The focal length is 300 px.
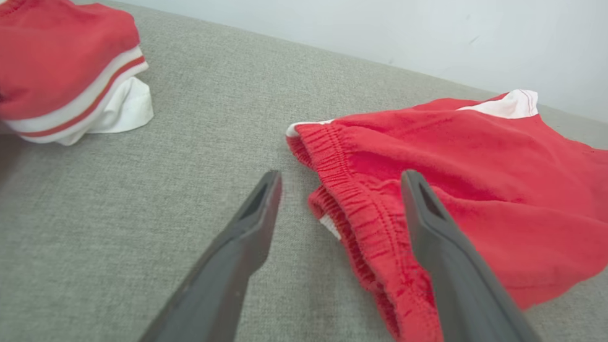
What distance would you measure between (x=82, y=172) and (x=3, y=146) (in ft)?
0.137

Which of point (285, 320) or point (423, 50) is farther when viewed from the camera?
point (423, 50)

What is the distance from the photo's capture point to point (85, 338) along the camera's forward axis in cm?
11.9

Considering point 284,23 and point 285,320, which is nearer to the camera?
point 285,320

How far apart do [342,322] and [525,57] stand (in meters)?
0.578

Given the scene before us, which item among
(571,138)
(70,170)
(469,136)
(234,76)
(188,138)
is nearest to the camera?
(70,170)

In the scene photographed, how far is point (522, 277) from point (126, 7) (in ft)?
1.287

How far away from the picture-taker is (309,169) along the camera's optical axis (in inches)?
7.30

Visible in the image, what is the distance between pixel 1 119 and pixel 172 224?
3.26 inches

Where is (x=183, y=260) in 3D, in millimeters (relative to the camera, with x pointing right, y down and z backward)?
(-52, 39, -141)

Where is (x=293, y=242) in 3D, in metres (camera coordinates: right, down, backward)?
(-0.005, 0.035, -0.155)

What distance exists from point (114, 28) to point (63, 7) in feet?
0.093

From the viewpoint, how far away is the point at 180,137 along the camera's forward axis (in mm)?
182

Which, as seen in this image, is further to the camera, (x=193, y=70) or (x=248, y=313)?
(x=193, y=70)

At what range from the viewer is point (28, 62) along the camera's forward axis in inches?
5.15

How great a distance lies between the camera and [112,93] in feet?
0.536

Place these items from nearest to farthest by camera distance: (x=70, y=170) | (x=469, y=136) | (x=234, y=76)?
1. (x=70, y=170)
2. (x=469, y=136)
3. (x=234, y=76)

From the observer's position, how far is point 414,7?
0.423m

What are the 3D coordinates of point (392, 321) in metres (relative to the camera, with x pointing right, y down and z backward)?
(0.039, 0.066, -0.134)

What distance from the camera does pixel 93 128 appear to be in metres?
0.168

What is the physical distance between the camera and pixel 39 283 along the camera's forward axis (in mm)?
127

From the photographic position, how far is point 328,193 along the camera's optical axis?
15.5 centimetres

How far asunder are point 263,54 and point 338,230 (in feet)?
0.615
